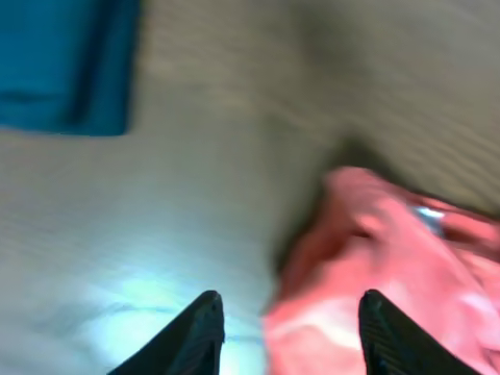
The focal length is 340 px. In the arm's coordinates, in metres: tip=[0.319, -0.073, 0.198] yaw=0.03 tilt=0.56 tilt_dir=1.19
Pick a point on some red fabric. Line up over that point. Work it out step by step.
Red fabric: pixel (357, 253)
Spot straight below the gripper: (233, 237)
Gap right in the picture: about 0.090 m
Gap up in the picture: about -0.008 m
Picture right, in the arm's axes = (cos(yaw), sin(yaw)) = (cos(0.03), sin(0.03)) = (1.000, 0.030)
Picture up, in the arm's axes = (-sin(yaw), cos(yaw)) = (-0.030, 1.000)
Move = gap right * picture right + gap up * picture up = 0.090 * (1.000, 0.030) + (-0.008) * (-0.030, 1.000) = (0.090, -0.005) m
New position = tip + move = (0.319, -0.073) + (0.090, -0.005) = (0.409, -0.078) m
Length of the move = sqrt(0.090^2 + (-0.005)^2) = 0.090 m
Lined up already (within 0.02 m)? 0.090 >= 0.02, so no
